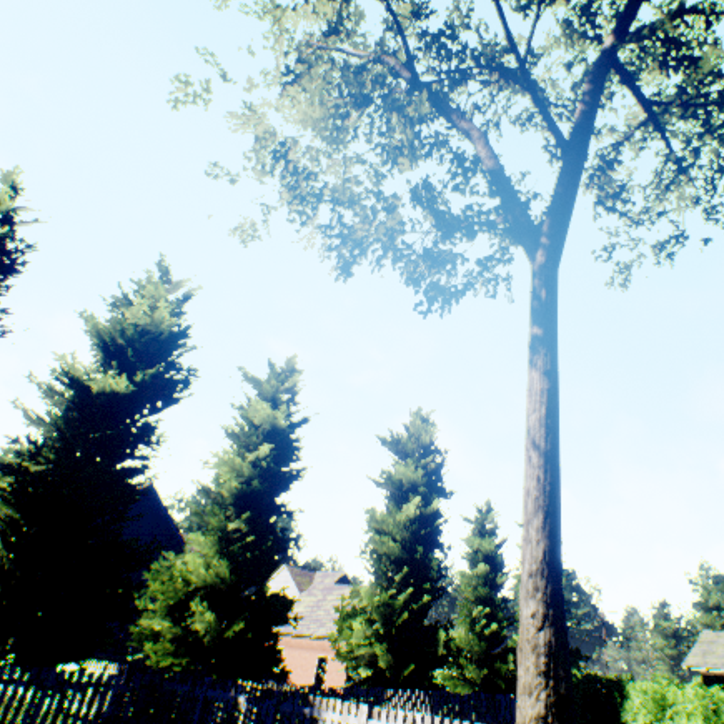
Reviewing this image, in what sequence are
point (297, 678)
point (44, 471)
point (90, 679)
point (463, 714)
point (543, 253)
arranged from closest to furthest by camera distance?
point (543, 253)
point (90, 679)
point (44, 471)
point (463, 714)
point (297, 678)

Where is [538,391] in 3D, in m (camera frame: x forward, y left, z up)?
(8.27, -2.84, -0.46)

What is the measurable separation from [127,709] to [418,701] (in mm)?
12217

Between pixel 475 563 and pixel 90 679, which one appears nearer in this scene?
pixel 90 679

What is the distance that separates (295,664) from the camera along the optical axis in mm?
45333

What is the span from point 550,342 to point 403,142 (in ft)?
18.6

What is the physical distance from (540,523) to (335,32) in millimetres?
9292

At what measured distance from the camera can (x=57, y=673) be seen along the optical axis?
42.6 ft

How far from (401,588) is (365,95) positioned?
21.5 m

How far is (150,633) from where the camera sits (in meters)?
18.6

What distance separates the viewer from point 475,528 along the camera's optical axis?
3306cm

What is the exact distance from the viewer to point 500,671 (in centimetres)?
2859

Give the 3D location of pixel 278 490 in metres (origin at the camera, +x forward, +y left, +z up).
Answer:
(21.31, 2.95, -4.71)

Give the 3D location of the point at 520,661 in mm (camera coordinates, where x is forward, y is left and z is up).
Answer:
(6984, -2054, -3746)

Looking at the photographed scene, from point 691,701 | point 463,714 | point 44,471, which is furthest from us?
point 691,701

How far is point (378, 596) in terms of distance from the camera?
2510 cm

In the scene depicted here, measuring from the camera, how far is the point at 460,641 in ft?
97.2

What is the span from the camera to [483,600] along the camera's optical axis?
100ft

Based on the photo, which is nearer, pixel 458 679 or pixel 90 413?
pixel 90 413

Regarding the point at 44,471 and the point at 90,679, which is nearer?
the point at 90,679

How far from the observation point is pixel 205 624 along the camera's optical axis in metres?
17.9

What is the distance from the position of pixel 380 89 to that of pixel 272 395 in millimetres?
13240

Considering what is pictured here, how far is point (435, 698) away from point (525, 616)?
18.6 meters
